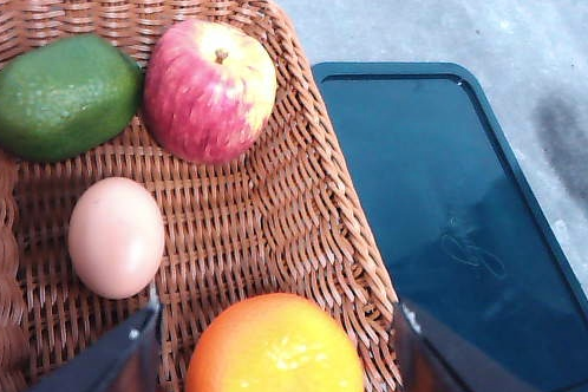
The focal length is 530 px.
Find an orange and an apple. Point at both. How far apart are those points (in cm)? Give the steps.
Orange: pixel (274, 374), depth: about 21.9 cm
Apple: pixel (209, 97), depth: about 26.7 cm
Offset across the image: about 12.6 cm
Depth offset = 26.7 - 21.9 = 4.8 cm
Distance = sqrt(offset across the image^2 + depth offset^2) = sqrt(12.6^2 + 4.8^2) = 13.5 cm
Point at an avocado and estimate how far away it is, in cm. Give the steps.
Position in the image: (64, 97)
Opposite edges: (42, 47), (83, 152)
Span in the image = sqrt((83 - 42)^2 + (152 - 47)^2) = 113 px
True span: about 5.4 cm
Depth = focal length * true span / span in the image = 530 * 5.4 / 113 = 25.3 cm
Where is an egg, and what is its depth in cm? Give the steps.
Position in the image: (117, 236)
Opposite edges: (116, 177), (116, 298)
Span in the image = 298 - 177 = 121 px
True span: about 5.7 cm
Depth = focal length * true span / span in the image = 530 * 5.7 / 121 = 25.0 cm
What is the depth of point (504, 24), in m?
0.53
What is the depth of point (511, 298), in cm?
36.4
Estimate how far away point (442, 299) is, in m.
0.34
